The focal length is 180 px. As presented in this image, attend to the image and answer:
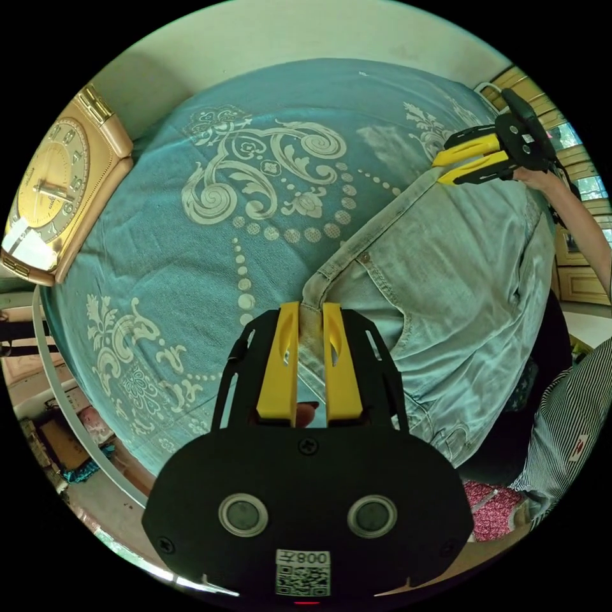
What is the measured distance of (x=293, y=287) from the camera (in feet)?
0.666

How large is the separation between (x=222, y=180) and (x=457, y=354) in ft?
1.350

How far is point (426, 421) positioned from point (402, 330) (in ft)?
0.553

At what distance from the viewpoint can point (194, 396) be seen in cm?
20.4

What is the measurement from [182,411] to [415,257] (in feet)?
1.310

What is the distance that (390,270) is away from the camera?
208 millimetres

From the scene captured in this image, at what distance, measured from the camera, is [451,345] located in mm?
209

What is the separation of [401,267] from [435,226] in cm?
9.1

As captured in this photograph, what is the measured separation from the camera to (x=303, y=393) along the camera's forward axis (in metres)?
0.221

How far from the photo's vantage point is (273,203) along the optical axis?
0.627 ft

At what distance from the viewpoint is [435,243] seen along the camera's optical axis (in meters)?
0.206

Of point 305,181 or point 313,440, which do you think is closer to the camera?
point 313,440

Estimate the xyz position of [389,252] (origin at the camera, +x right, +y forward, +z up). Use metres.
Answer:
(0.102, 0.207, 0.076)

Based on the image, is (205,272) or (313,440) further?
(205,272)

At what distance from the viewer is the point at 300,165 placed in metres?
0.188

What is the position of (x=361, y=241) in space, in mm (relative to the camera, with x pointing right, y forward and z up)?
(64, 202, 86)

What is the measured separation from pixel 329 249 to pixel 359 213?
0.064 m

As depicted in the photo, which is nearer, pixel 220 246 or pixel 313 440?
pixel 313 440

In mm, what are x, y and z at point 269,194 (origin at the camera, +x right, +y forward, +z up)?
(-48, 189, 144)

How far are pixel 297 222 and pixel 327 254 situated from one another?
0.174 ft

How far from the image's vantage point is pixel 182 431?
0.206 meters
